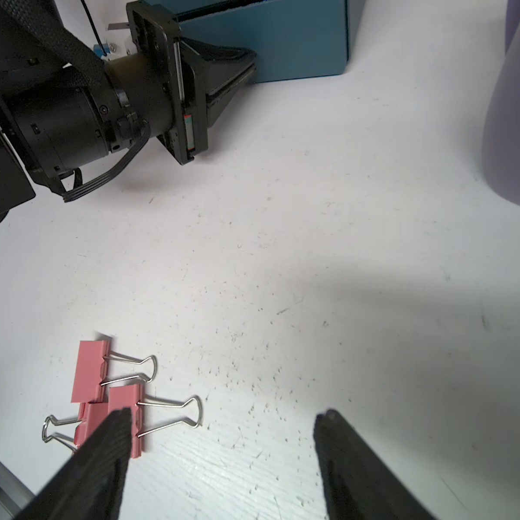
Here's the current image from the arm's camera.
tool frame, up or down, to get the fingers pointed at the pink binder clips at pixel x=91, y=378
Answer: down
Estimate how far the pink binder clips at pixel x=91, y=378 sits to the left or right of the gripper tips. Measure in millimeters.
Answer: 120 to the left
